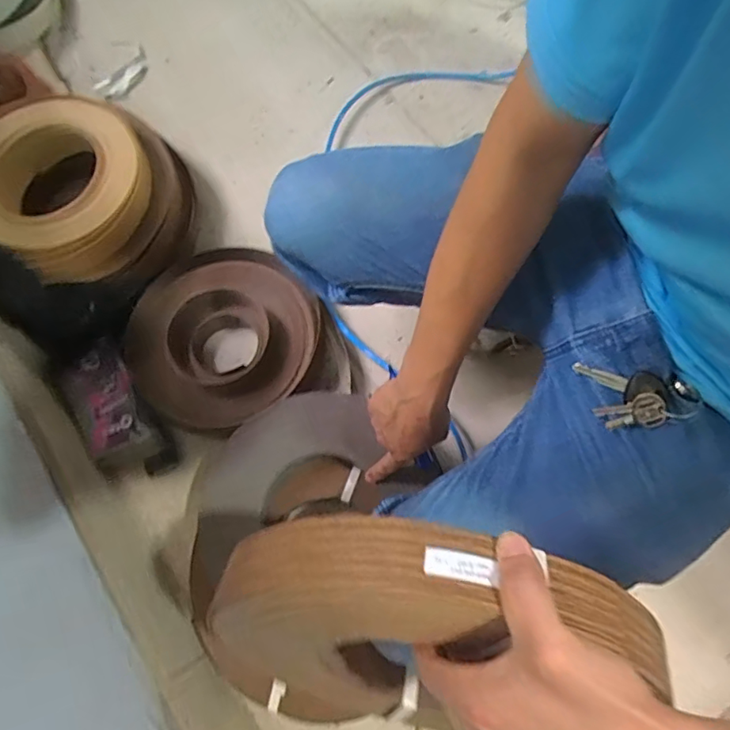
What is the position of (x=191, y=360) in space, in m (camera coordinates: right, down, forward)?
(-0.256, -0.007, 0.793)

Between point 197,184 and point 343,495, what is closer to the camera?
point 343,495

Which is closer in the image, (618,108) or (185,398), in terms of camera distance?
(618,108)

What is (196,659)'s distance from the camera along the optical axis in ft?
2.199

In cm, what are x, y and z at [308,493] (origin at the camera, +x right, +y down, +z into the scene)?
(-7.5, 17.0, 72.0)

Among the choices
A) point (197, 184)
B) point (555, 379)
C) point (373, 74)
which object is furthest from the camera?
point (373, 74)

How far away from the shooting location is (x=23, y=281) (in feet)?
2.355

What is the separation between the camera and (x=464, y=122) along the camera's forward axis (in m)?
0.985

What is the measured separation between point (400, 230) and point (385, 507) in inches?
10.74

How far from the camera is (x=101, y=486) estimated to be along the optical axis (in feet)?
2.348

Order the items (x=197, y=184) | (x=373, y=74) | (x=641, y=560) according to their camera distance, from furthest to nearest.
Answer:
(x=373, y=74) → (x=197, y=184) → (x=641, y=560)

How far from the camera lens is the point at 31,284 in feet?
2.370

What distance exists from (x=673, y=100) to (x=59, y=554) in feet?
2.200

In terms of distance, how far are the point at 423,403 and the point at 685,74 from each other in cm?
33.9

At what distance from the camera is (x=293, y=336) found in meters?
0.773

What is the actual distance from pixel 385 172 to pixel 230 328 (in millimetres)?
415

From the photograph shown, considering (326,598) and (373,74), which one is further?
(373,74)

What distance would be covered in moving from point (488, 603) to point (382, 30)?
3.468 ft

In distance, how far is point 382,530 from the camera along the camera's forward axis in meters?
0.329

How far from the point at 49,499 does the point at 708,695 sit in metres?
0.826

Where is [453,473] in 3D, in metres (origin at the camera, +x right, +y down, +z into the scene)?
(0.082, 0.101, 0.509)

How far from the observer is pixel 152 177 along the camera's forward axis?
2.483ft

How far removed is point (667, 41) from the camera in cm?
26.9
